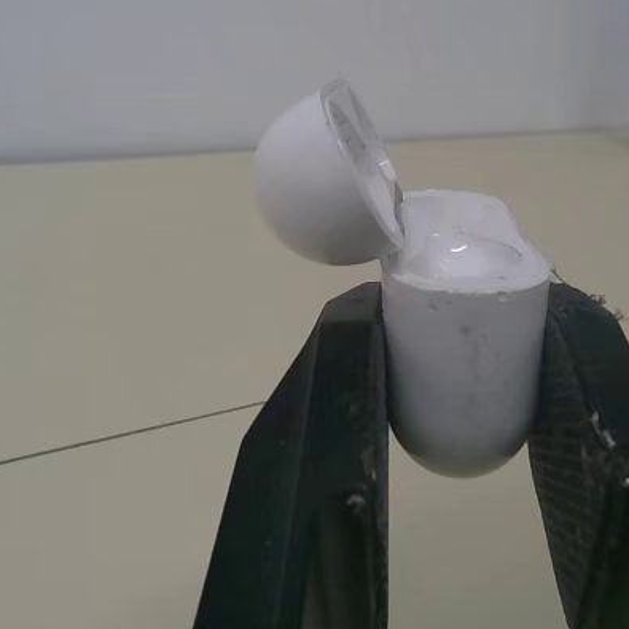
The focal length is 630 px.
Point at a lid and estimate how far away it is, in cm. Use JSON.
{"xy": [328, 193], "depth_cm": 7.1}
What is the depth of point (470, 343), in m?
0.072
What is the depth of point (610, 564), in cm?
6.3
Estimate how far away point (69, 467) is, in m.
0.251
